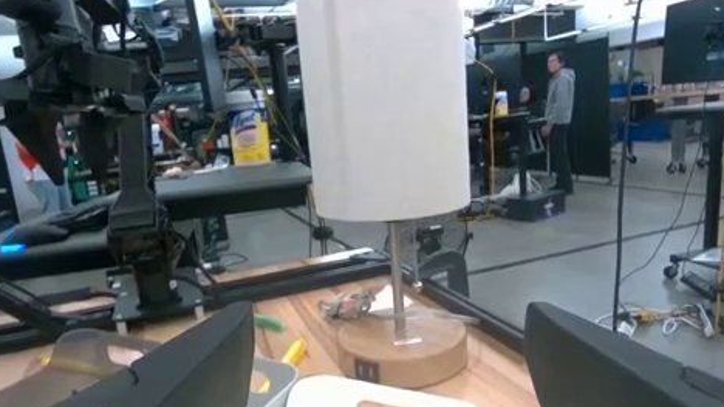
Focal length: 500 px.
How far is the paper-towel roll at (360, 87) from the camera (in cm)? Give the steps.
True span: about 13.9 cm
Endpoints: (303, 90), (464, 84)
Span in pixels = sqrt((464 - 303)^2 + (90 - 84)^2) = 161 px
Distance = focal length * true span / span in pixels = 500 * 13.9 / 161 = 43.2 cm
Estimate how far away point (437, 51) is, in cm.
40.7
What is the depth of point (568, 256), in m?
3.669
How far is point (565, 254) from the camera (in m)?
3.716
